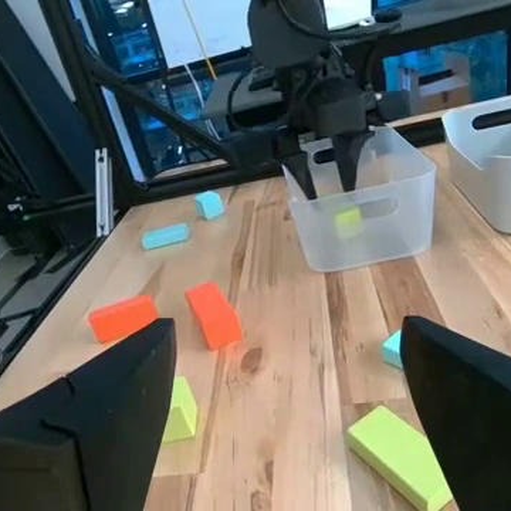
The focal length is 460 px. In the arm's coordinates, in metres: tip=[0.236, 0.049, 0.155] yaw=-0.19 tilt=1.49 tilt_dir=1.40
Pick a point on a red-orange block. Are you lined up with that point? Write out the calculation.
Red-orange block: pixel (117, 320)
Where the gripper would land if it went straight down: below the picture
Gap right in the picture ≈ -0.177 m
Gap up in the picture ≈ 0.280 m
Picture right, in the arm's axes = (cos(yaw), sin(yaw)) = (cos(-0.19), sin(-0.19)) = (0.982, -0.189)
Picture up, in the arm's axes = (-sin(yaw), cos(yaw)) = (0.189, 0.982)
Move = gap right × picture right + gap up × picture up = -0.177 × (0.982, -0.189) + 0.280 × (0.189, 0.982) = (-0.121, 0.308) m
Goal = tip + move = (0.236, 0.049) + (-0.121, 0.308) = (0.115, 0.357) m
Length of the move = √((-0.121)² + 0.308²) = 0.331 m
Lined up (within 0.02 m)? 0.331 ≥ 0.02, so no
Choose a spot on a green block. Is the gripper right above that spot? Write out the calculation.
Green block: pixel (182, 412)
Where the gripper would land if it went straight down: below the picture
Gap right in the picture ≈ -0.094 m
Gap up in the picture ≈ 0.143 m
Picture right, in the arm's axes = (cos(yaw), sin(yaw)) = (cos(-0.19), sin(-0.19)) = (0.982, -0.189)
Picture up, in the arm's axes = (-sin(yaw), cos(yaw)) = (0.189, 0.982)
Move = gap right × picture right + gap up × picture up = -0.094 × (0.982, -0.189) + 0.143 × (0.189, 0.982) = (-0.065, 0.158) m
Goal = tip + move = (0.236, 0.049) + (-0.065, 0.158) = (0.171, 0.207) m
Length of the move = √((-0.065)² + 0.158²) = 0.171 m
Lined up (within 0.02 m)? 0.171 ≥ 0.02, so no
